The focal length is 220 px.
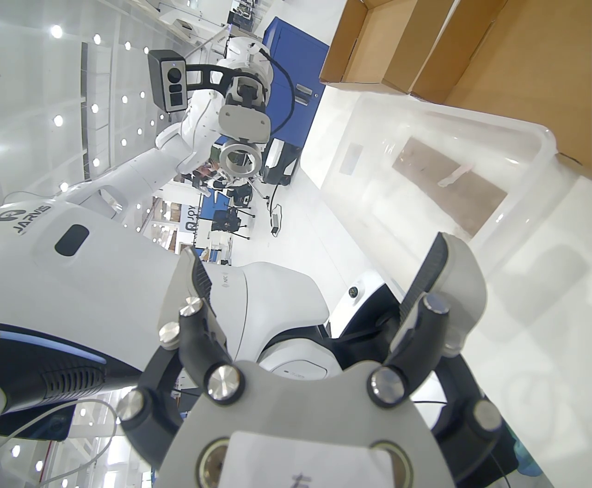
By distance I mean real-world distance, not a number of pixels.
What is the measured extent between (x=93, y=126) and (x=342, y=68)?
5.805 metres

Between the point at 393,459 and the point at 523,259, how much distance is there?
0.916 feet

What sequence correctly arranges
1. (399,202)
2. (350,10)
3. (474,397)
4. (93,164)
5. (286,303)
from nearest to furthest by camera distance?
1. (474,397)
2. (399,202)
3. (286,303)
4. (350,10)
5. (93,164)

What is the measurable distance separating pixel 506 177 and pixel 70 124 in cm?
585.1

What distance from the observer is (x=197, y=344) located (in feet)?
0.227

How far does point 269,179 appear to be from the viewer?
244.0cm

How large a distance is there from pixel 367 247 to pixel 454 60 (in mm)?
288

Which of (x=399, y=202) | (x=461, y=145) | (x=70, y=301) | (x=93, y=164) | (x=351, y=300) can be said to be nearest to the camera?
(x=70, y=301)

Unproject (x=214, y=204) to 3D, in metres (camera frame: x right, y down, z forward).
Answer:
(-1.505, -0.499, 3.714)

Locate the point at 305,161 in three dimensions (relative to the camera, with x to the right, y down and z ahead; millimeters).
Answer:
(11, -241, 741)

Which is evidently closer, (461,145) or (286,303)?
(461,145)

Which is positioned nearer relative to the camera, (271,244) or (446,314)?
(446,314)

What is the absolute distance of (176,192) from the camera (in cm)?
441.8

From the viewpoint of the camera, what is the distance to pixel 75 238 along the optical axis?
0.923 feet

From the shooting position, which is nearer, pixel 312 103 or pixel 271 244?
pixel 312 103

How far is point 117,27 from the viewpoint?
3858mm

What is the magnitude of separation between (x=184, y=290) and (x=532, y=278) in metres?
0.311

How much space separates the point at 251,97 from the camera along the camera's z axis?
27.4 centimetres

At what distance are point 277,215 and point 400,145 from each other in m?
2.448

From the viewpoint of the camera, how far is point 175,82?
0.256m

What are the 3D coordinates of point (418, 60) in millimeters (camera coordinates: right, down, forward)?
(197, -298, 368)

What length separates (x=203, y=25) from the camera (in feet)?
16.283

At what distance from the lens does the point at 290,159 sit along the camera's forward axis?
245.8 centimetres
